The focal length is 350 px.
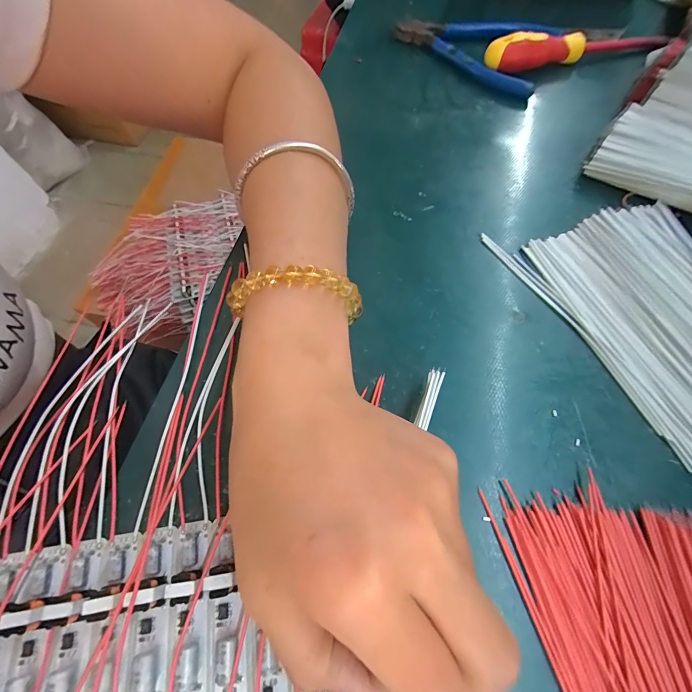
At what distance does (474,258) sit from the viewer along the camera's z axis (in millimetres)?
218

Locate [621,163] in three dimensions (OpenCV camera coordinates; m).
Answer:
(0.174, -0.115, 0.223)

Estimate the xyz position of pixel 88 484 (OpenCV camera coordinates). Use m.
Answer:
(-0.121, 0.065, 0.166)

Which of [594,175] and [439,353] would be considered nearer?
[439,353]

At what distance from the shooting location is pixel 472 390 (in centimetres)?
18.3

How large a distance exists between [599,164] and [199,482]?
0.30 m

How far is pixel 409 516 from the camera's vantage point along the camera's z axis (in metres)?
0.10

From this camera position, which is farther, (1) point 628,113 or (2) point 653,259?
(1) point 628,113

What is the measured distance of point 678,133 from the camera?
20.8 centimetres

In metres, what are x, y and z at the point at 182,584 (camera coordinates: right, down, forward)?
(-0.063, 0.092, 0.136)

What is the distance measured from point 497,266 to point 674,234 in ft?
0.34

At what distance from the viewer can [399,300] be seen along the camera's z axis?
0.21 metres

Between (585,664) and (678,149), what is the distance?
268 millimetres

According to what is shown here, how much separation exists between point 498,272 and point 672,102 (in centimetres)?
14.5

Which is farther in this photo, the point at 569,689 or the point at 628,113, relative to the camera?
the point at 628,113

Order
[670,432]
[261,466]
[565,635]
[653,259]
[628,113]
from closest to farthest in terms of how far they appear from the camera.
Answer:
1. [261,466]
2. [565,635]
3. [670,432]
4. [653,259]
5. [628,113]

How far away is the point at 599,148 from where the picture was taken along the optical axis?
8.72 inches

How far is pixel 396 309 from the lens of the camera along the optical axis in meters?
0.20

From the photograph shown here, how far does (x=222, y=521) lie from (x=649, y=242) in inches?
10.62

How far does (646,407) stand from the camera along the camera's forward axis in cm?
17.3

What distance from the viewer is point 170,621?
0.14 metres

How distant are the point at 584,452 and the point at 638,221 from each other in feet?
0.47

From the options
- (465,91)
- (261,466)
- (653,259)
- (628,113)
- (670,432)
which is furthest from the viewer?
(465,91)
